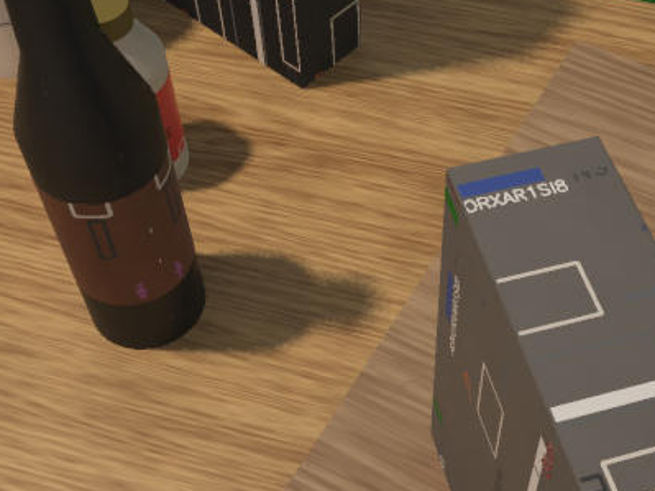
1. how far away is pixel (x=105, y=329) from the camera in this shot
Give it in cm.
About 53.6cm.
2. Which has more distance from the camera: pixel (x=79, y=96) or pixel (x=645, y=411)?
Pixel (x=79, y=96).
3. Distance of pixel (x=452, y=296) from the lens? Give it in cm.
About 38.6cm.
